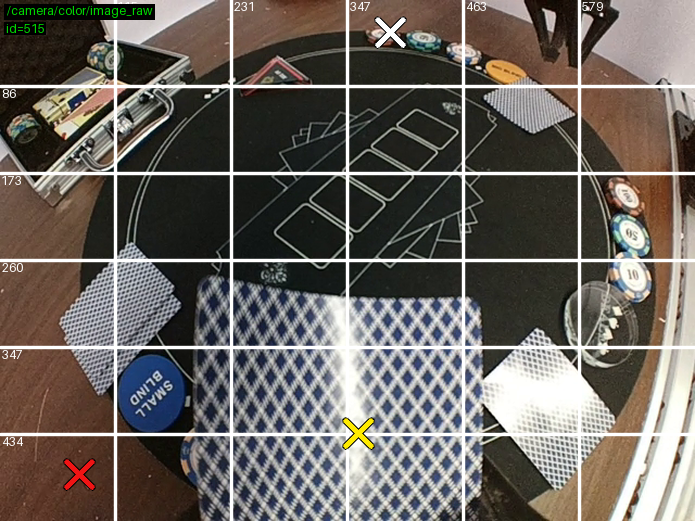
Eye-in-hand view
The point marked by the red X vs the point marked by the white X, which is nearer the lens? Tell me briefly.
The point marked by the red X is closest.
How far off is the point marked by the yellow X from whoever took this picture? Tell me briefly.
Depth: 0.063m.
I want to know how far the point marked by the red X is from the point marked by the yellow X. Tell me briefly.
Roughly 0.231m.
